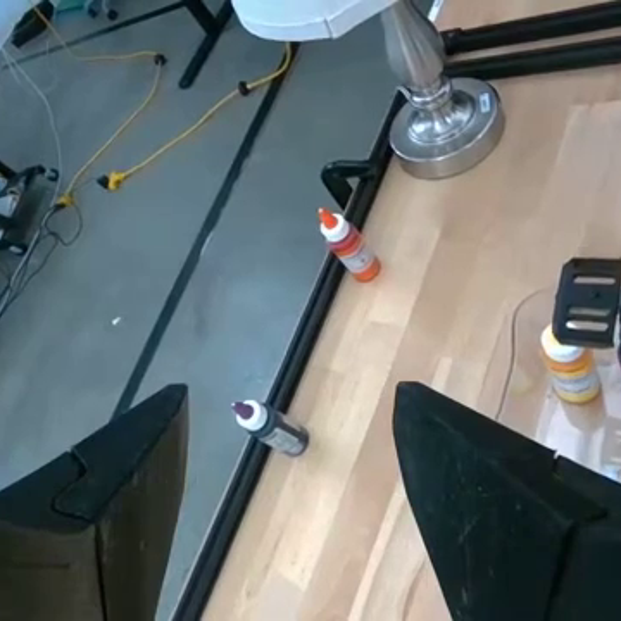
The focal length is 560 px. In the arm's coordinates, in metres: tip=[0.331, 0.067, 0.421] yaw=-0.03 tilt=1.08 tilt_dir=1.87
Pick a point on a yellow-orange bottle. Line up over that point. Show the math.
Yellow-orange bottle: pixel (571, 368)
Where the gripper would land: below the image
Gap right in the image ≈ 0.071 m
Gap up in the image ≈ 0.168 m
Image right, in the arm's axes = (cos(yaw), sin(yaw)) = (cos(-0.03), sin(-0.03)) = (1.000, -0.030)
Image up, in the arm's axes = (-sin(yaw), cos(yaw)) = (0.030, 1.000)
Move = gap right × image right + gap up × image up = 0.071 × (1.000, -0.030) + 0.168 × (0.030, 1.000) = (0.076, 0.166) m
Goal = tip + move = (0.331, 0.067) + (0.076, 0.166) = (0.407, 0.233) m
Distance to move = √(0.076² + 0.166²) = 0.183 m
Already lined up (within 0.02 m)? 0.183 ≥ 0.02, so no
